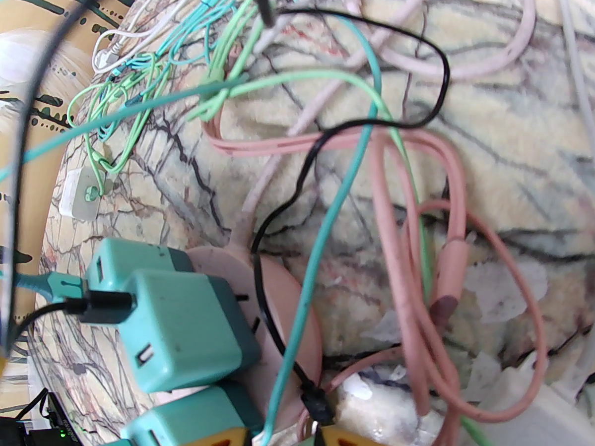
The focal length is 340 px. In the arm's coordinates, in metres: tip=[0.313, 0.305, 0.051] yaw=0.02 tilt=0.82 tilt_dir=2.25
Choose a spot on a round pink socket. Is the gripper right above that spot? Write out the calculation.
Round pink socket: at (228, 263)
Where the gripper would land: (359, 378)
Offset right in the picture ~ -0.054 m
Offset up in the picture ~ 0.051 m
Picture right, in the arm's axes = (cos(yaw), sin(yaw)) = (cos(0.02), sin(0.02)) = (1.000, 0.020)
Picture up, in the arm's axes = (-sin(yaw), cos(yaw)) = (-0.020, 1.000)
Move = offset right * picture right + offset up * picture up = -0.054 * (1.000, 0.020) + 0.051 * (-0.020, 1.000) = (-0.055, 0.050) m
New position = tip + move = (0.313, 0.305) + (-0.055, 0.050) = (0.258, 0.355) m
Length of the move = sqrt((-0.055)**2 + 0.050**2) = 0.074 m
Lined up (within 0.02 m)? 0.074 >= 0.02, so no
